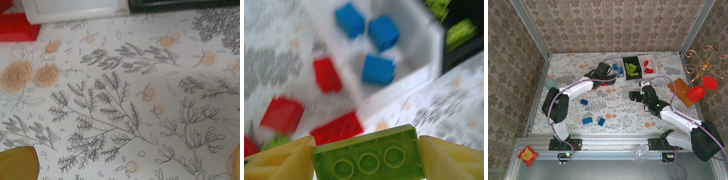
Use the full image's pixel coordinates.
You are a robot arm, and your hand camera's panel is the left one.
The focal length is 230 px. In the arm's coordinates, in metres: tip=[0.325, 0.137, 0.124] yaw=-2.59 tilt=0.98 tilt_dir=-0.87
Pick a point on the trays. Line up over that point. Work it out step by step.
Trays: pixel (76, 5)
Where the gripper would land: (164, 179)
Error right in the picture ≈ -0.078 m
Error up in the picture ≈ 0.170 m
Picture right, in the arm's axes = (cos(yaw), sin(yaw)) = (cos(-2.59), sin(-2.59)) = (-0.852, -0.524)
Picture up, in the arm's axes = (-sin(yaw), cos(yaw)) = (0.524, -0.852)
Move = error right * picture right + error up * picture up = -0.078 * (-0.852, -0.524) + 0.170 * (0.524, -0.852) = (0.156, -0.104) m
Target = tip + move = (0.325, 0.137) + (0.156, -0.104) = (0.481, 0.033) m
Distance to move = sqrt(0.156^2 + (-0.104)^2) = 0.187 m
Lined up before the move (within 0.02 m)? 0.187 >= 0.02, so no
